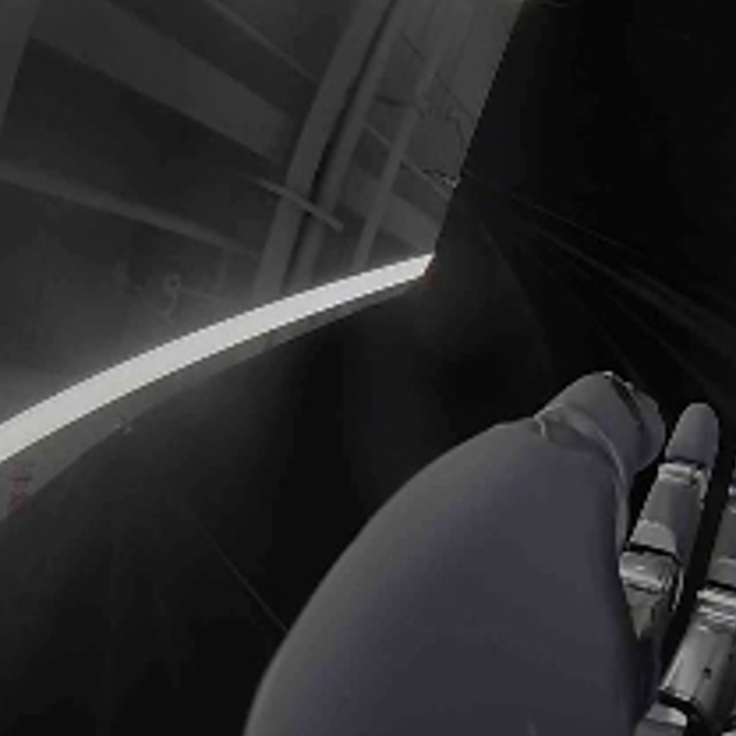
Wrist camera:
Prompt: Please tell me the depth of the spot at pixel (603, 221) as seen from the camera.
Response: About 1292 millimeters.

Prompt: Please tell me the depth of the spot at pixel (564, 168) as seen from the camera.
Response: About 1367 millimeters.

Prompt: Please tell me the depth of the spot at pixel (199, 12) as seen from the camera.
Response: About 1938 millimeters.

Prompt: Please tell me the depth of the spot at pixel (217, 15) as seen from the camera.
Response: About 1998 millimeters.

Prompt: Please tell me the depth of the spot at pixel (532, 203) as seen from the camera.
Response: About 1422 millimeters.

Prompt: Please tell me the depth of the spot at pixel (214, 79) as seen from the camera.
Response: About 2088 millimeters.

